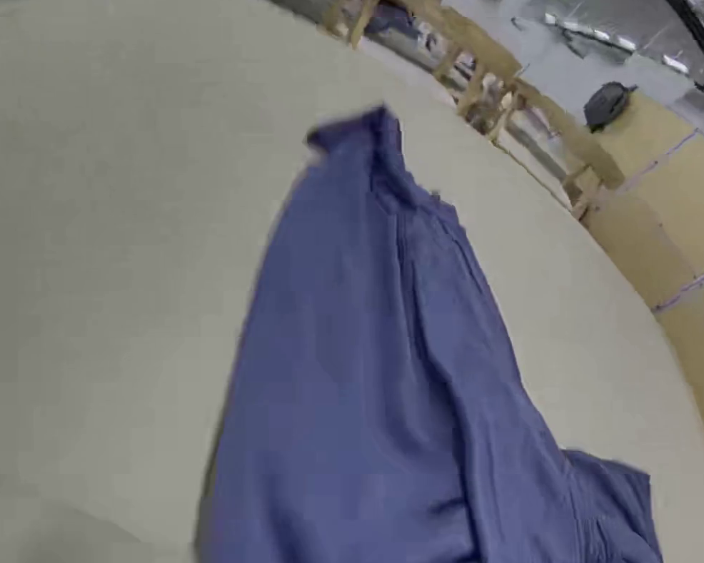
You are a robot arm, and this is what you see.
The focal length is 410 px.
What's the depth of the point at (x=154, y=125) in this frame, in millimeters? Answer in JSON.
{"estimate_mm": 303}
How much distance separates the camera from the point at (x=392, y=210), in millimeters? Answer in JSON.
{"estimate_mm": 400}
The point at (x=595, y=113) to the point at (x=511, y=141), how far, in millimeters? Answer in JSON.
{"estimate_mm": 1804}
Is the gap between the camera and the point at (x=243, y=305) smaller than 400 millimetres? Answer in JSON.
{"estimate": true}
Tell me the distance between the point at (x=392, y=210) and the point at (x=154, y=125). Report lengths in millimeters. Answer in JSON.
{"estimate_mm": 230}
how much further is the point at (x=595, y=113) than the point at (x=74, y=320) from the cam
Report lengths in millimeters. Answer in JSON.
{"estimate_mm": 2577}
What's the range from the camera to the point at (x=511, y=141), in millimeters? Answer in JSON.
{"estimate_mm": 1665}
